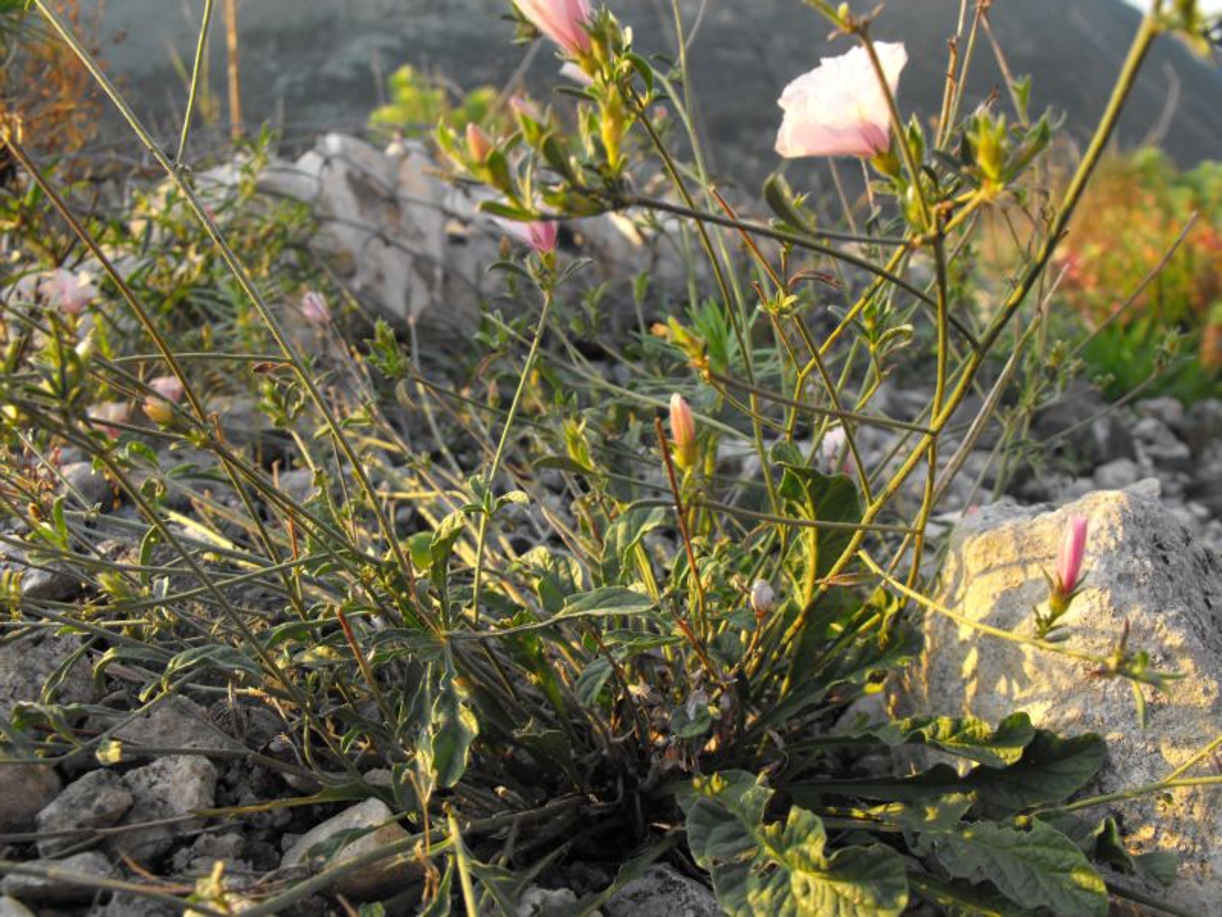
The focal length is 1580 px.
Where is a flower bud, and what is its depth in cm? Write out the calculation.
Position in the image: (1071, 555)
Edges: (1063, 596), (1079, 517)
Span in pixels = √((1079 - 1063)² + (596 - 517)²) = 81 px
Physical span ≈ 2.6 cm
Depth = focal length · physical span / span in pixels = 1580 · 2.6 / 81 = 50.7 cm
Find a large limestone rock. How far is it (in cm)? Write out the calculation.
Position in the image: (425, 234)
Edges: (210, 174), (672, 271)
Span in pixels = √((672 - 210)² + (271 - 174)²) = 472 px
Physical span ≈ 32.1 cm
Depth = focal length · physical span / span in pixels = 1580 · 32.1 / 472 = 107.5 cm
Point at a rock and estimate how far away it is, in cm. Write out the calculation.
Position in the image: (364, 844)
Edges: (301, 836), (416, 865)
Span in pixels = √((416 - 301)² + (865 - 836)²) = 119 px
Physical span ≈ 4.2 cm
Depth = focal length · physical span / span in pixels = 1580 · 4.2 / 119 = 55.8 cm
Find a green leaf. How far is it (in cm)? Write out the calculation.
Position in the image: (961, 737)
Edges: (857, 731), (1030, 742)
Span in pixels = √((1030 - 857)² + (742 - 731)²) = 173 px
Physical span ≈ 6.5 cm
Depth = focal length · physical span / span in pixels = 1580 · 6.5 / 173 = 59.4 cm
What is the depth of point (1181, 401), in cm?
132.7
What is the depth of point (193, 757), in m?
0.587
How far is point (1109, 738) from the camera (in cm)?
59.8
